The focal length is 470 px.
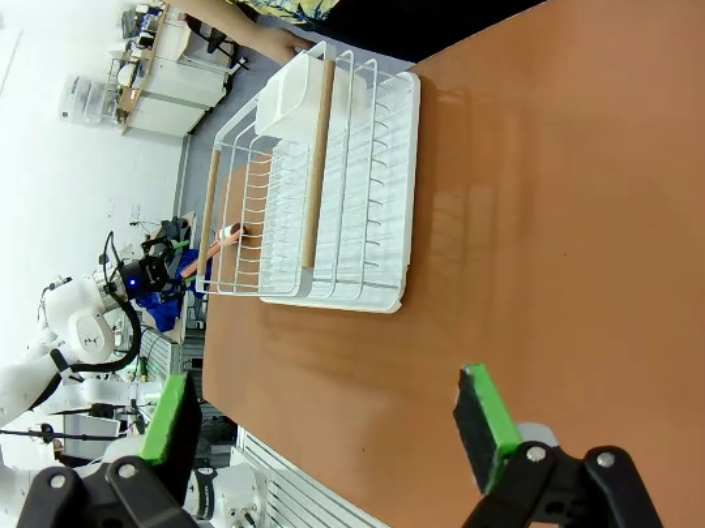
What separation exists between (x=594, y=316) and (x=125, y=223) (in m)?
4.471

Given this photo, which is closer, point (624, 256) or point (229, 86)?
point (624, 256)

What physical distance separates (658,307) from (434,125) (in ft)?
1.157

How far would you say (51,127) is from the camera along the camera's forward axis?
3.718 m

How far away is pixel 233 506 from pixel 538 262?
0.849 m

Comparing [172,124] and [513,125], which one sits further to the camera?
[172,124]

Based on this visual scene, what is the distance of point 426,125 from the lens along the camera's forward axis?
0.579 m

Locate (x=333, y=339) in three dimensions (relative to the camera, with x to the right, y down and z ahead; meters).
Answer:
(-0.027, 0.111, 0.686)

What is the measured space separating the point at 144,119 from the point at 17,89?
4.487ft

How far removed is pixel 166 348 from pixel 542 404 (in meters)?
2.048

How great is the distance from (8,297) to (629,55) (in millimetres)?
4529

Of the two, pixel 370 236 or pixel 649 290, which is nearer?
pixel 649 290

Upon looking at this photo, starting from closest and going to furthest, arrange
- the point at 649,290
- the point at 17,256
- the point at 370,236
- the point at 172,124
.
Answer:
1. the point at 649,290
2. the point at 370,236
3. the point at 17,256
4. the point at 172,124

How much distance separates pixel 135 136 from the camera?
4.219 meters

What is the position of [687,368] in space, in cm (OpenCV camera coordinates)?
(25.0, 7.7, 28.4)

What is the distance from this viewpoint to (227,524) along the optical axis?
899 millimetres

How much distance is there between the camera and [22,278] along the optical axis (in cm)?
350.7

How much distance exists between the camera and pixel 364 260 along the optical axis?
1.925 ft

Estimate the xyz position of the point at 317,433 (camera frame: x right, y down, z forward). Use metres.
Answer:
(-0.051, 0.257, 0.684)

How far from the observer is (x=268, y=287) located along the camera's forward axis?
899 mm

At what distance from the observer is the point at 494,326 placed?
451 millimetres

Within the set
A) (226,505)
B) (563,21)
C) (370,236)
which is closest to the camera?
(563,21)

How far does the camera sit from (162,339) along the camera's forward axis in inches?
85.67
